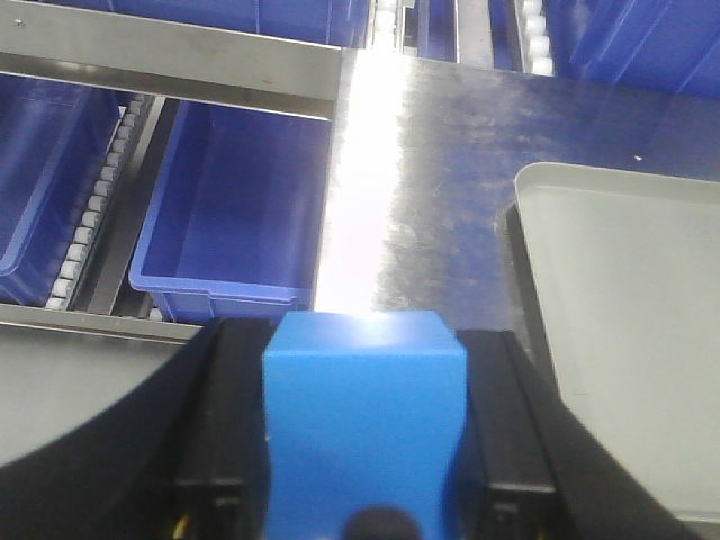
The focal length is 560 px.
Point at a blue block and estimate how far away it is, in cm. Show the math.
Position in the image: (366, 388)
Endpoints: (267, 425), (464, 425)
Span in pixels = 464 - 267 = 197 px
Real span ≈ 3.2 cm
Distance = focal length * real span / span in pixels = 560 * 3.2 / 197 = 9.1 cm
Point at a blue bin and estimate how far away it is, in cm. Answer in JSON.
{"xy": [231, 233], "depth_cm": 99.6}
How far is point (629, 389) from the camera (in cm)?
31.9
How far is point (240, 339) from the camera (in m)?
0.110
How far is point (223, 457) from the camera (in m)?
0.079
